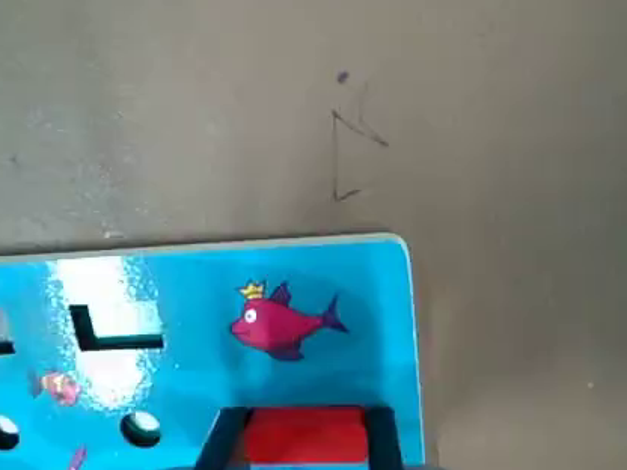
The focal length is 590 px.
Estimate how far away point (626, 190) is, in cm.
13.9
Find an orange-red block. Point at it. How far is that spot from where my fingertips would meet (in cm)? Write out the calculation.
Where the fingertips would meet: pixel (310, 433), depth ≈ 15.6 cm
Orange-red block: pixel (306, 437), depth ≈ 15.4 cm
Forward = object depth - fingertip depth = 15.4 - 15.6 = -0.2 cm
Right of the fingertips ≈ -0.1 cm
Down from the fingertips ≈ 0.1 cm
Total distance = sqrt(forward^2 + right^2 + down^2) = sqrt((-0.2)^2 + (-0.1)^2 + 0.1^2) = 0.2 cm
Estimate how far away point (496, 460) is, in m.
0.16
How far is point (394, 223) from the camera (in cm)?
14.7
